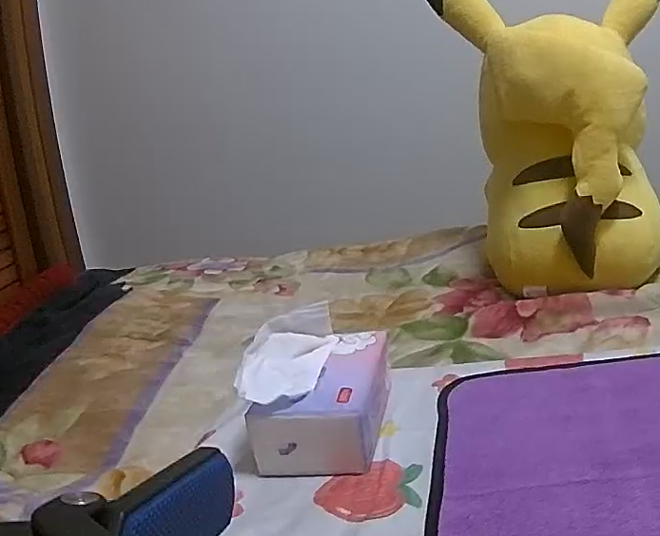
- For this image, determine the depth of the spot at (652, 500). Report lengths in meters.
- 0.407 m.
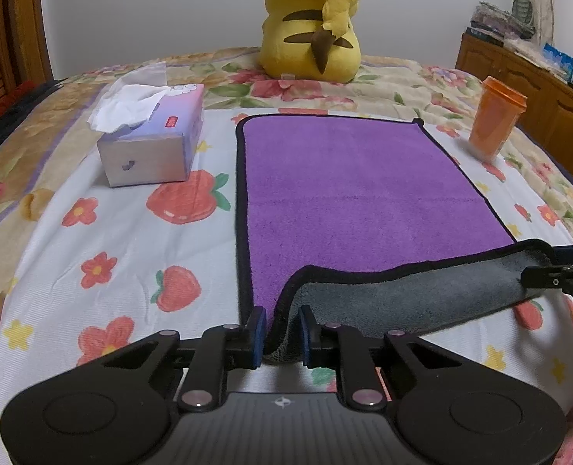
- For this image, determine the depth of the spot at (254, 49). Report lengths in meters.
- 0.725 m.
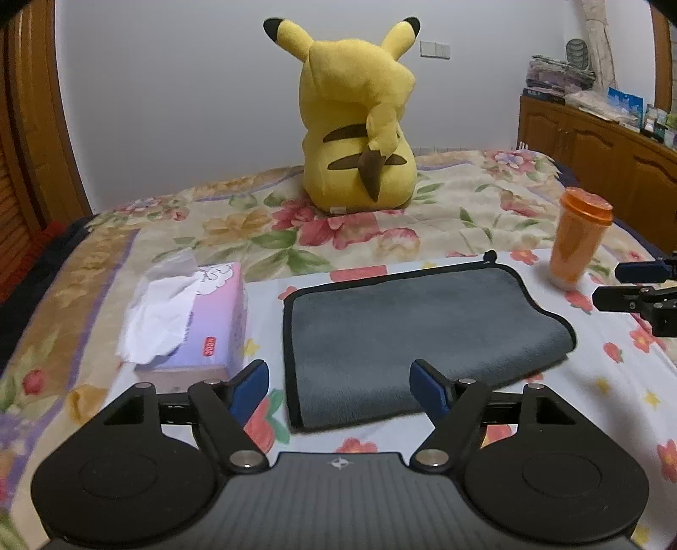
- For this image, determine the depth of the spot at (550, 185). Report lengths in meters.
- 0.737 m.
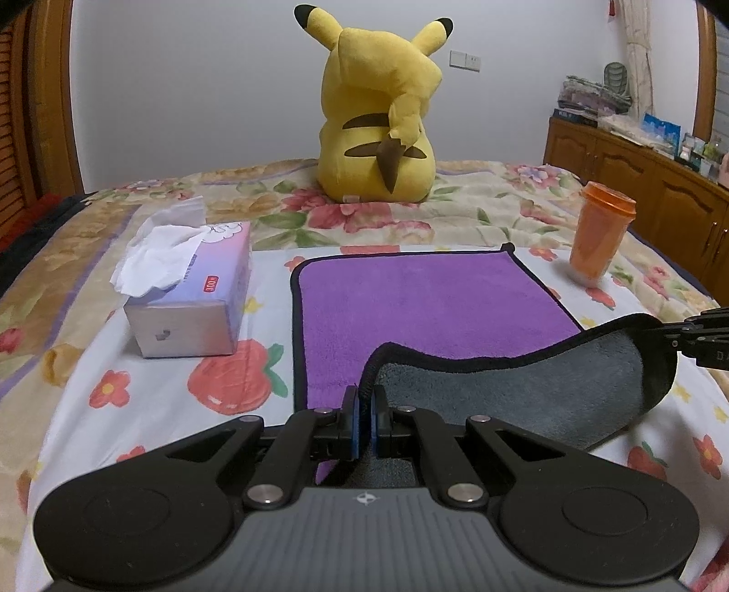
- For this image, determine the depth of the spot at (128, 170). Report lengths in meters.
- 1.251 m.
